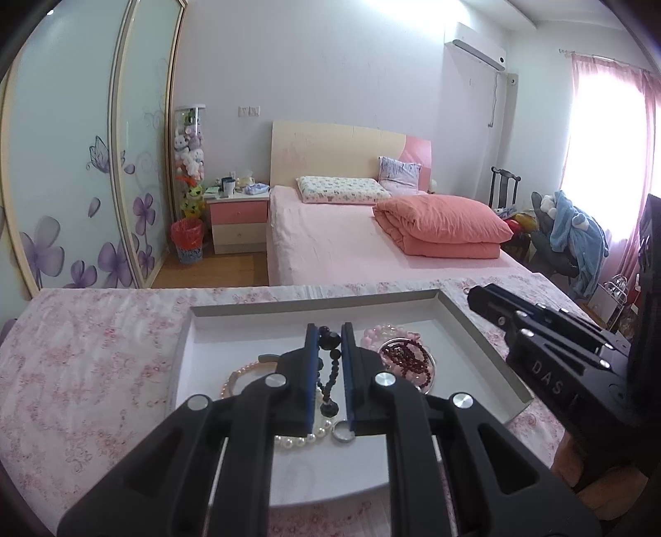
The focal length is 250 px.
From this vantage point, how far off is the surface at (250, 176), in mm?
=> Roughly 1934 mm.
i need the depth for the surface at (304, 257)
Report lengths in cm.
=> It's 108.0 cm away.
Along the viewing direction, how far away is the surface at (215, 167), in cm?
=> Roughly 183.1 cm.
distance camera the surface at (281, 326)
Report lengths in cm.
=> 28.2 cm from the camera.
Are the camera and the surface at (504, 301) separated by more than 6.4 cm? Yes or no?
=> Yes
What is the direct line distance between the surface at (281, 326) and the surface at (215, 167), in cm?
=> I'd say 200.8 cm.
